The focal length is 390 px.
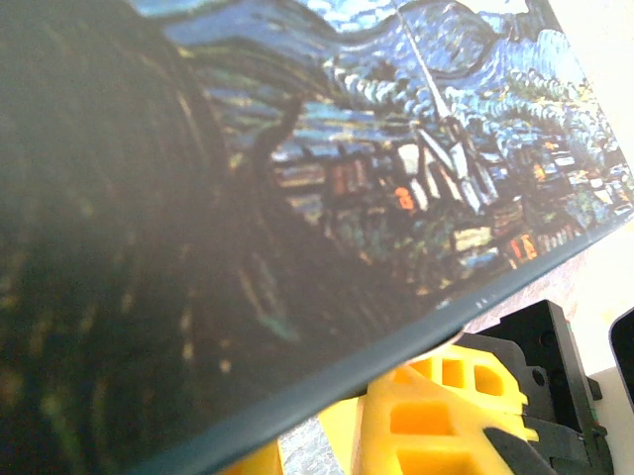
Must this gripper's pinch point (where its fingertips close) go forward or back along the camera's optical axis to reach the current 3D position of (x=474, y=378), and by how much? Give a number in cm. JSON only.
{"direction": "forward", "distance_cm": 3.8}

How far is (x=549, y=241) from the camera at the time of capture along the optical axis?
0.257 ft

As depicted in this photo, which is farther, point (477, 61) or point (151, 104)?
point (477, 61)

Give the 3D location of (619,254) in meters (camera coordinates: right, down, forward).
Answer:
(0.454, 0.024, 0.569)

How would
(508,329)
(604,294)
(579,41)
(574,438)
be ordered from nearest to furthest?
(574,438), (508,329), (579,41), (604,294)

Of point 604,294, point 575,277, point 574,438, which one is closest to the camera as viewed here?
point 574,438

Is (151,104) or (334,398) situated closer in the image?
(151,104)

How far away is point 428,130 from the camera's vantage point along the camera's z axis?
65mm

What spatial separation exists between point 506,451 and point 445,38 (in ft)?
0.239

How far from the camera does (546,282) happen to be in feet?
1.447

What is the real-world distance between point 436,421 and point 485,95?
6.3cm

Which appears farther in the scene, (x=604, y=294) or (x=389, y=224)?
(x=604, y=294)

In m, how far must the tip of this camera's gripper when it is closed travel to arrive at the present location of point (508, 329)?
0.109

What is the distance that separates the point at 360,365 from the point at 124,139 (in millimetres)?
52

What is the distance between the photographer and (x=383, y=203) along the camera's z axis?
2.22 inches

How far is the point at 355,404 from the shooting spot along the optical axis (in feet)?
0.239

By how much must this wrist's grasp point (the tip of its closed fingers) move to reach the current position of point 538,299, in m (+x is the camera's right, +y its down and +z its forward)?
(0.252, 0.034, 0.339)

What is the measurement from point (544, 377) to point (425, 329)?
94 mm

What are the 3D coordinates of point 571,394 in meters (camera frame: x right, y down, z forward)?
(0.092, 0.055, 0.136)

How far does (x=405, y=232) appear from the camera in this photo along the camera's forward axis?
5.7 cm

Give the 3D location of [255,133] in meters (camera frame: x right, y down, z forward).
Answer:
(-0.007, -0.013, 0.049)

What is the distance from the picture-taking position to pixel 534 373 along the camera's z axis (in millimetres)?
143

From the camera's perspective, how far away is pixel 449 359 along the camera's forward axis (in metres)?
0.134

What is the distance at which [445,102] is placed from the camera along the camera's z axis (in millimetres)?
70

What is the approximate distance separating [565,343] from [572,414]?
0.027 metres

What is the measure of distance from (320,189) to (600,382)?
0.155 meters

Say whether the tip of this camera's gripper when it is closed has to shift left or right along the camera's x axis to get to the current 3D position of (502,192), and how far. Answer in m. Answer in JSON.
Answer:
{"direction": "right", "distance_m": 0.035}
